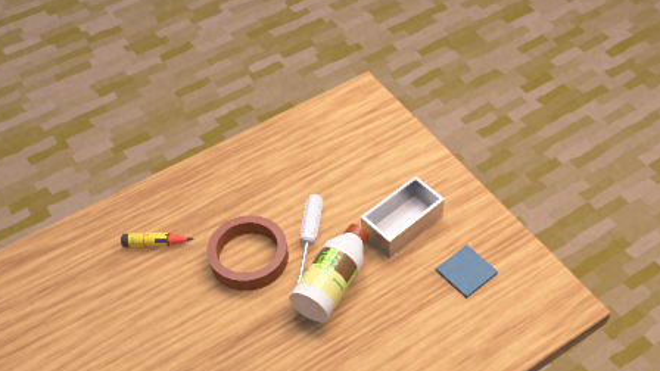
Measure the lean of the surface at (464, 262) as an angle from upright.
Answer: 90 degrees
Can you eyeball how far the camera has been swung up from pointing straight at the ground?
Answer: 40 degrees
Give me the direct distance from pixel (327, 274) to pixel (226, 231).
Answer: 16.0 centimetres
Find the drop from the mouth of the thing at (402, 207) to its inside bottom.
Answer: 3.4 centimetres
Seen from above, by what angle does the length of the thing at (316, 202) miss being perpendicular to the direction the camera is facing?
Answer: 82 degrees
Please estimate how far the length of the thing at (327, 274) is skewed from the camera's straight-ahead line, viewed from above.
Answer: 33 degrees
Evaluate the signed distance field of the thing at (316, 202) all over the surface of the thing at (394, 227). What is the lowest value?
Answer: 5.5 centimetres
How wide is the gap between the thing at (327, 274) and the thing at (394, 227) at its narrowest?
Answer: 0.8 centimetres
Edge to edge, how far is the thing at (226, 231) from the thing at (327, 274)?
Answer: 3.7 centimetres
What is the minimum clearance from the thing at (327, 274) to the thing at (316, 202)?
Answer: 0.6 centimetres
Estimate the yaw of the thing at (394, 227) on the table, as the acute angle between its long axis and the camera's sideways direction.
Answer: 41 degrees
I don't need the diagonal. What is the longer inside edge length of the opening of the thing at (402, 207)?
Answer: 8.9 centimetres
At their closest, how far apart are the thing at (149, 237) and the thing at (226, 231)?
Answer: 2.6 centimetres
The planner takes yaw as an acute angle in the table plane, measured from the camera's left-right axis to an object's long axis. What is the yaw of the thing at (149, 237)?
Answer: 1 degree
